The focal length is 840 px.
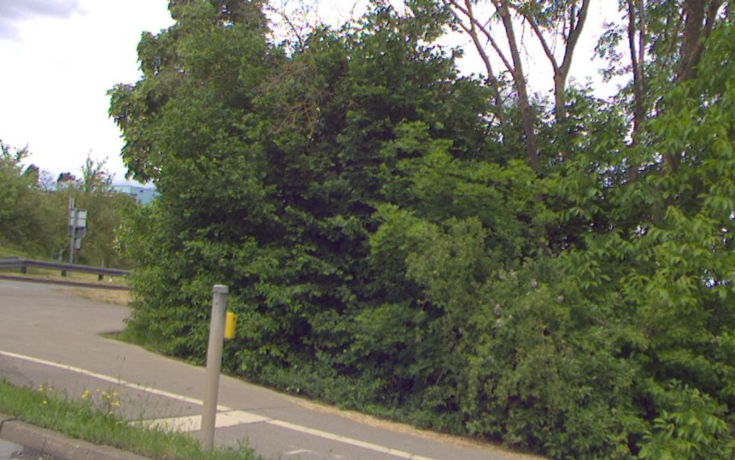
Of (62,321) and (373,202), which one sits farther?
(62,321)

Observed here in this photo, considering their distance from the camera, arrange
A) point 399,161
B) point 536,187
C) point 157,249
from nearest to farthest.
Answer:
1. point 536,187
2. point 399,161
3. point 157,249

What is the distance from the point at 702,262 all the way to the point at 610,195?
10.9 ft

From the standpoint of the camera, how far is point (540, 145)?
13666 mm

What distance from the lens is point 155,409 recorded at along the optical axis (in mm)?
8750

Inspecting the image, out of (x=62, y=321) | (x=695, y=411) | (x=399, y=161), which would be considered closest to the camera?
(x=695, y=411)

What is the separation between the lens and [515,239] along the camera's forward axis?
1236 cm

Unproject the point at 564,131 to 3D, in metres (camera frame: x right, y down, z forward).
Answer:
(3.10, -1.48, 13.41)

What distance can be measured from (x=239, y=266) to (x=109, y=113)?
14.4m

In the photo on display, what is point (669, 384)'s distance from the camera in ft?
31.7

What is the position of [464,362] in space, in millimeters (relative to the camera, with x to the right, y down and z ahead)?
(1162, 1540, 10046)

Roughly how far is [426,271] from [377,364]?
266 cm

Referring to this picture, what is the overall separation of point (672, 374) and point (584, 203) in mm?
2281

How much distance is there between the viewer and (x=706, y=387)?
968 centimetres

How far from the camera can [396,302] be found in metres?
12.0

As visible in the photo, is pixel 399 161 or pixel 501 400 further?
pixel 399 161

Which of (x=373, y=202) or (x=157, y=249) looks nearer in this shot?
(x=373, y=202)

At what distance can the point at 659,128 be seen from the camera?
485 inches

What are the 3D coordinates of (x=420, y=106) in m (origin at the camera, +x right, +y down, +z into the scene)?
(0.80, -1.74, 12.64)

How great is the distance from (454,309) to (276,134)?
3.99 meters

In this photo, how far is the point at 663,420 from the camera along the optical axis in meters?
9.04

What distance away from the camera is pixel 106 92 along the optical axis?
24.8m

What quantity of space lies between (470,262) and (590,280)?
1.81 meters
